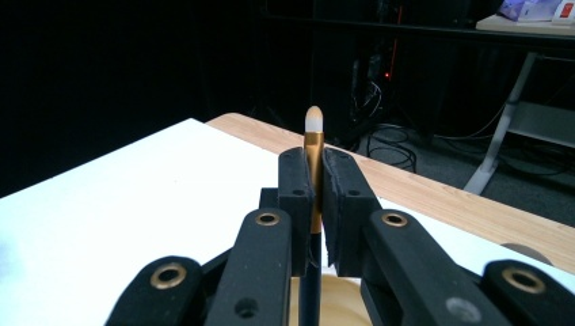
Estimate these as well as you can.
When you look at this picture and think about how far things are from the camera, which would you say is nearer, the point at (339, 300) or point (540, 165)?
The point at (339, 300).
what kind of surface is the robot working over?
it's a light wooden table mostly covered by a white sheet.
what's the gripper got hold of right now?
a brush with a gold ferrule
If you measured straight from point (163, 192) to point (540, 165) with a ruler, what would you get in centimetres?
About 188cm.
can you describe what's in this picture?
a black two-fingered gripper holds a brush with a gold ferrule upright over a white-covered table, with something round and cream-coloured below it and cables on the dark floor behind.
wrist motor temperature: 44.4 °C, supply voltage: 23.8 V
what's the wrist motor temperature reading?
44.4 °C
